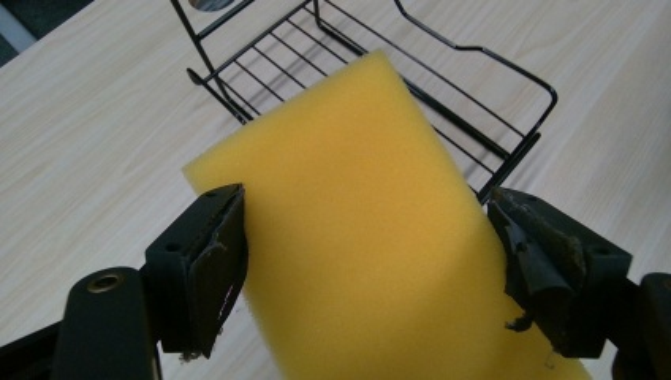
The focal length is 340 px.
How distant is the spot at pixel 565,181 from the spot at pixel 413,136, in inches? Answer in JSON. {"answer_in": 7.9}
Find the yellow sponge. Give the pixel, then the depth in inches. Answer in JSON. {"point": [356, 238], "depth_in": 3.7}
How far is the spot at pixel 443,363 away from the spot at pixel 15,195, in inches? Answer in JSON. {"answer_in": 12.6}
